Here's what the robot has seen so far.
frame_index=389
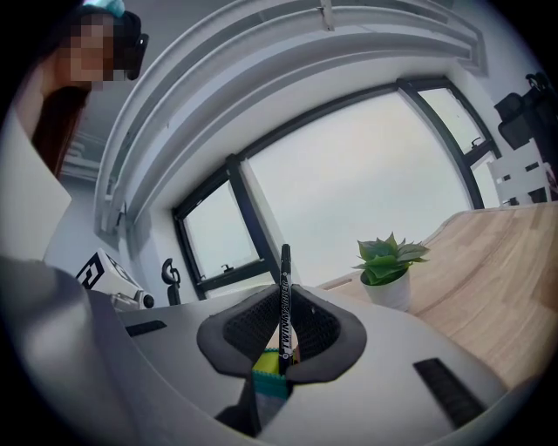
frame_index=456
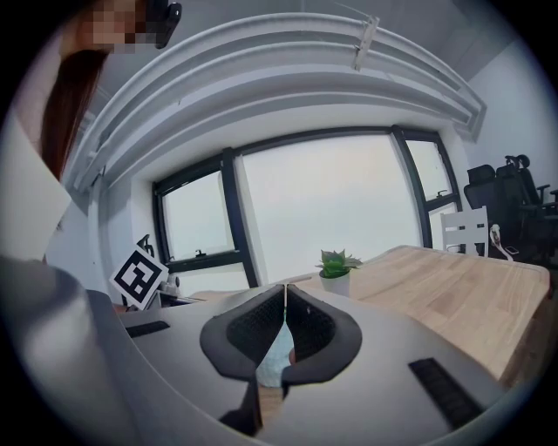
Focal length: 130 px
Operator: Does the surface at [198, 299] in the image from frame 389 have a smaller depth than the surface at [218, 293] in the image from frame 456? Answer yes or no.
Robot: no
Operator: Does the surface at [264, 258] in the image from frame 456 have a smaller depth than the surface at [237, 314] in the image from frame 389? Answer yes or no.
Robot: no
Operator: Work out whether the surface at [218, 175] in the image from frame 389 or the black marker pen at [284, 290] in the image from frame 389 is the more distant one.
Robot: surface at [218, 175] in the image from frame 389
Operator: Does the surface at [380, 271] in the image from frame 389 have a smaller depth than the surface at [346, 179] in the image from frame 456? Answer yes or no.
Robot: yes
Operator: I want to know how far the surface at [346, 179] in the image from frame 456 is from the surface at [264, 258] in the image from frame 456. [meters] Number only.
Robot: 0.952
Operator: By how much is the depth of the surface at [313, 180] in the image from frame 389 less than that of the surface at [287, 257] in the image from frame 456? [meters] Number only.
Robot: 0.162
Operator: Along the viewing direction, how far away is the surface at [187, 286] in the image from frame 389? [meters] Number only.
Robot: 1.017
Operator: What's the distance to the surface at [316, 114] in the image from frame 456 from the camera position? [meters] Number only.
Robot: 0.805
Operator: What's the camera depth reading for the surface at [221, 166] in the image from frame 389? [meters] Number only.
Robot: 1.023
